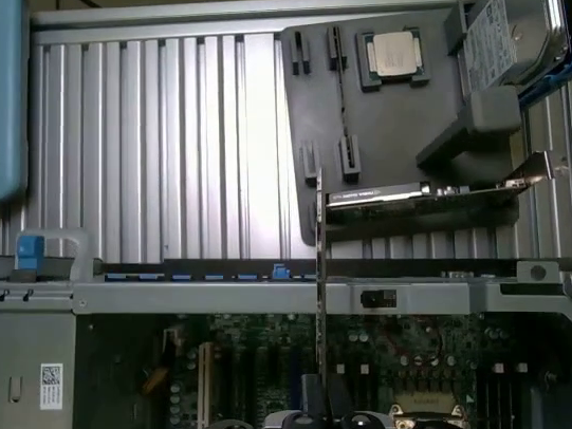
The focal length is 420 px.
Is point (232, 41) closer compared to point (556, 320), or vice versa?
point (556, 320)

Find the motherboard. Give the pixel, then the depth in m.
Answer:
(406, 366), 0.365 m

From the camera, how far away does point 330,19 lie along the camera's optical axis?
1.403 ft

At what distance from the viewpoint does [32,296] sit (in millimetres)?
235

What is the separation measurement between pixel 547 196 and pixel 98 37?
1.558ft

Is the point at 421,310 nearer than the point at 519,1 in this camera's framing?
Yes

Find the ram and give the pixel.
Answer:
[320, 292]

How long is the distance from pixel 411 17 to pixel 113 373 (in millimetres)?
411

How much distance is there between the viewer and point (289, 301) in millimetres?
228

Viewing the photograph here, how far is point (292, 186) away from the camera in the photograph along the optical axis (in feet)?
1.34

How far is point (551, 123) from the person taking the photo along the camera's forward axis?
1.332 ft

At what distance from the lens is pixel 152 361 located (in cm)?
35.1

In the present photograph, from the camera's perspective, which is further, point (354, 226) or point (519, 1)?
point (354, 226)

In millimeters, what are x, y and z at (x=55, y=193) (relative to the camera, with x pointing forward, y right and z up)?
(417, -231, 20)

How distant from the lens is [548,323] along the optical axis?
1.083 feet

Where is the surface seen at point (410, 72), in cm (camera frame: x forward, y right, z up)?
(39.4, 11.7, 13.3)

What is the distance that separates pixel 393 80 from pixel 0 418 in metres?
0.40

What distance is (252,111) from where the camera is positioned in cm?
42.0

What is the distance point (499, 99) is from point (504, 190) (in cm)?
7.5
